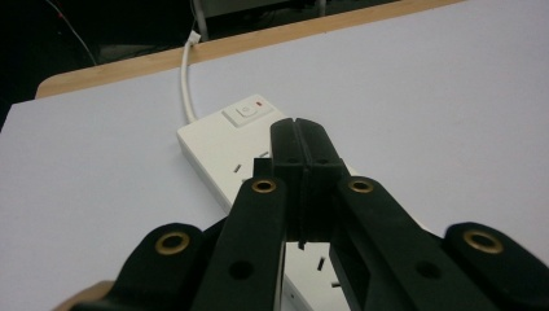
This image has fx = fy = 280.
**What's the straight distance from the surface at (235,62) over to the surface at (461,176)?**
about 28.3 cm

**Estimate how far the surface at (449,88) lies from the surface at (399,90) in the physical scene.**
about 5.5 cm

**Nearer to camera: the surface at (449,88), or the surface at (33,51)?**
the surface at (449,88)

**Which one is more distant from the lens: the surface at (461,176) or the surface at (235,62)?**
the surface at (235,62)

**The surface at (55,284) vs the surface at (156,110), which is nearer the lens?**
the surface at (55,284)

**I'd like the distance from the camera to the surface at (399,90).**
about 30.9 cm

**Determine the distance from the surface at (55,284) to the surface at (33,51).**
about 132.0 cm

